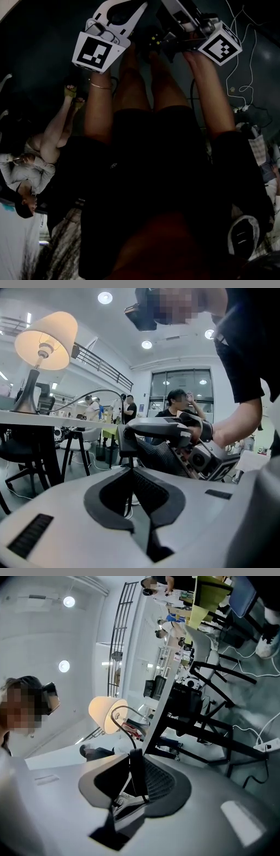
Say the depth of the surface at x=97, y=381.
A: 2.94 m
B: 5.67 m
A
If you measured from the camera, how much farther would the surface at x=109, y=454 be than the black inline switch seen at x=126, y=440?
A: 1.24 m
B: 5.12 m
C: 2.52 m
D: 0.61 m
A
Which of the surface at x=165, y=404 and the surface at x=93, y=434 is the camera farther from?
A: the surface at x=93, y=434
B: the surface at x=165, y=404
B
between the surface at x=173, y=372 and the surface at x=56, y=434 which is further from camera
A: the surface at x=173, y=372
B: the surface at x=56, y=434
A
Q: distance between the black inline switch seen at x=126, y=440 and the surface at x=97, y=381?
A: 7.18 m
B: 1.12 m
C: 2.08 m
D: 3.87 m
D
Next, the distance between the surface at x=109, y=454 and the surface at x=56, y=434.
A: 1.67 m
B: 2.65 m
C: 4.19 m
A
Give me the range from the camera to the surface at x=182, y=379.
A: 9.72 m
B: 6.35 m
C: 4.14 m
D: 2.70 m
C
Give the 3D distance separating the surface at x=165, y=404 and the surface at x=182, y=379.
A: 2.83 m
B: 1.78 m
B
